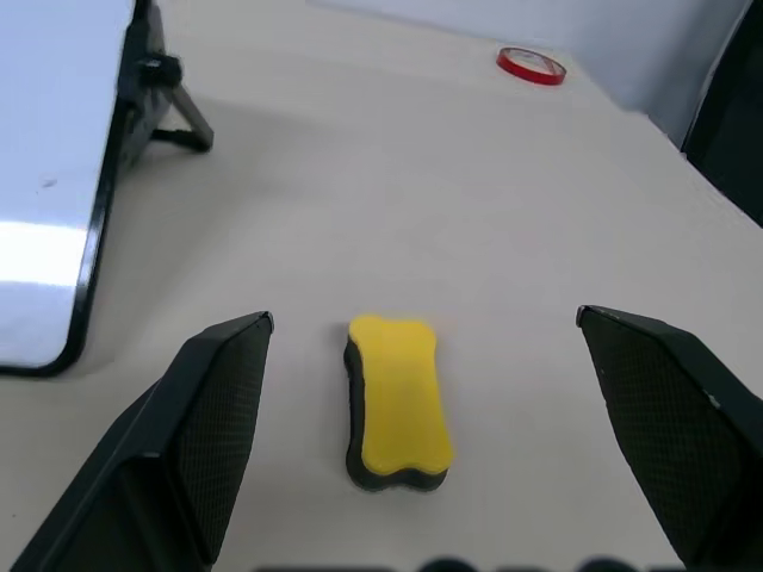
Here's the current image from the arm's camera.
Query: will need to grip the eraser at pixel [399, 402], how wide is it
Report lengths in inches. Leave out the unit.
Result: 1.4
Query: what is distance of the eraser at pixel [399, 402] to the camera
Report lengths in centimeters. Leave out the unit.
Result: 18.2
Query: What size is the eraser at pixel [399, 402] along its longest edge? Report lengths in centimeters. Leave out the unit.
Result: 6.9
